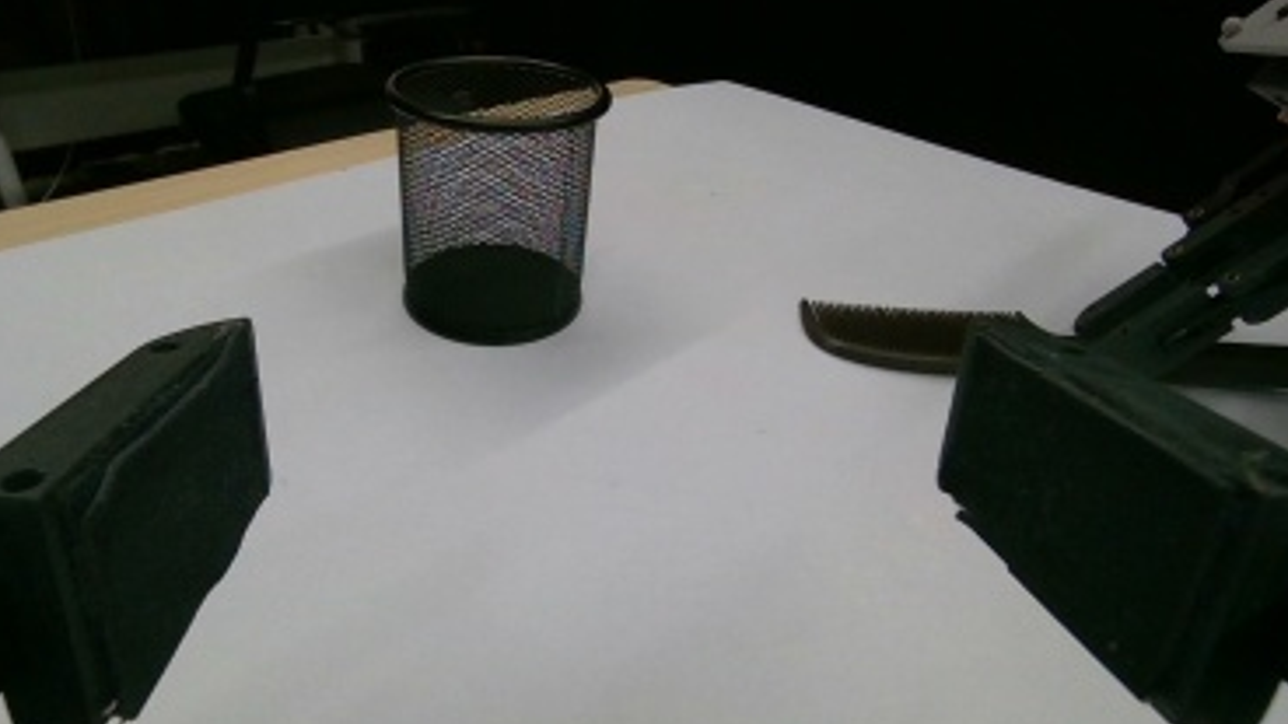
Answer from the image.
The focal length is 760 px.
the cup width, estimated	76 mm
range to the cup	302 mm
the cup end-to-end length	129 mm
